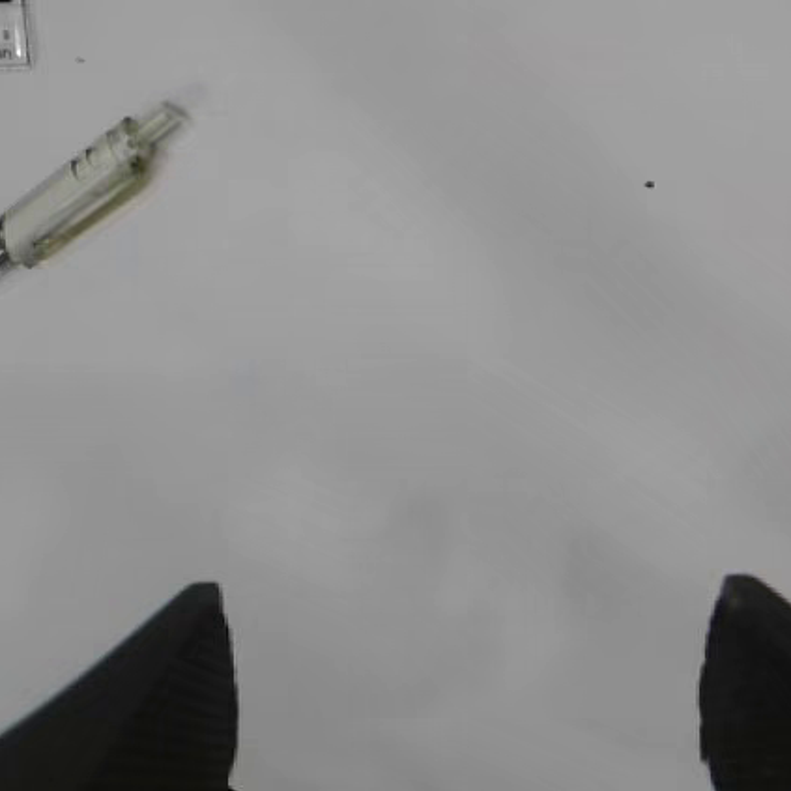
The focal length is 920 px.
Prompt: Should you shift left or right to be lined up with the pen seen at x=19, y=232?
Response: left

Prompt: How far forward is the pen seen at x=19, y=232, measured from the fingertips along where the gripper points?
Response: 0.145 m

